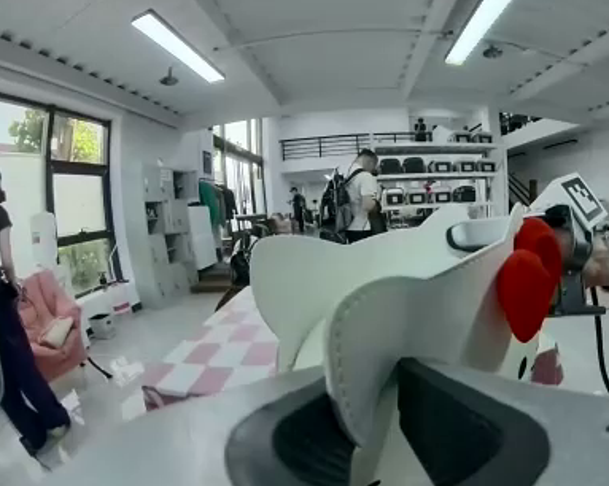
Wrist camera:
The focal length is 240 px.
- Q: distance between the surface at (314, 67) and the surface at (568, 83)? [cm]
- Close to 399.6 cm.
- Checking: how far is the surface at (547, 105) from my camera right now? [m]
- 2.608 m.
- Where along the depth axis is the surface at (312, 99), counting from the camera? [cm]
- About 375.4 cm from the camera.
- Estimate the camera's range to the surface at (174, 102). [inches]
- Close to 143.1 in.
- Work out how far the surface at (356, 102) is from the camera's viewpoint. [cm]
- Estimated at 362.3 cm.
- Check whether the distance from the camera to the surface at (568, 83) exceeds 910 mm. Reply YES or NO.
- YES
